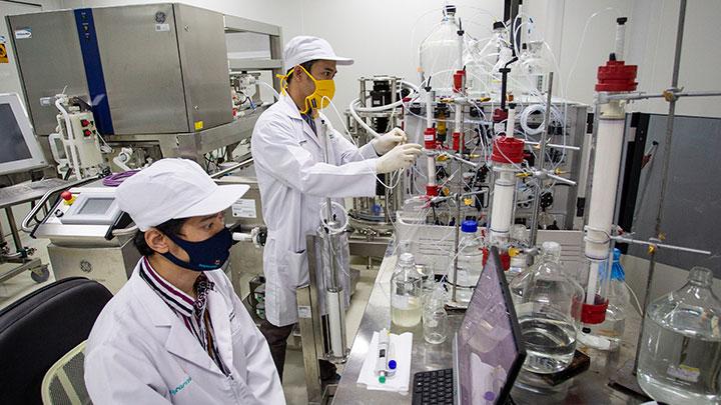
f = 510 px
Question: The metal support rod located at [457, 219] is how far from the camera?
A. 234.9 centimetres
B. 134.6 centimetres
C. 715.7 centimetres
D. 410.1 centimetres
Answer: B. 134.6 centimetres

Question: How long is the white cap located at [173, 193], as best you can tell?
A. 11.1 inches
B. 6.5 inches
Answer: A. 11.1 inches

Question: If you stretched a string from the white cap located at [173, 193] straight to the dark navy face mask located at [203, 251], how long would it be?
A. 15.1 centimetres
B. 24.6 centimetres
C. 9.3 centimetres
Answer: A. 15.1 centimetres

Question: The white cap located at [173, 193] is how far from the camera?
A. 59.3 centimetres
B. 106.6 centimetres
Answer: B. 106.6 centimetres

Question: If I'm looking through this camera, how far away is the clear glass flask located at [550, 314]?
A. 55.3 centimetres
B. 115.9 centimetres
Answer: B. 115.9 centimetres

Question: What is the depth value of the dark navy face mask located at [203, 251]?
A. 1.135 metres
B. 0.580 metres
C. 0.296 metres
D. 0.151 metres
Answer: A. 1.135 metres

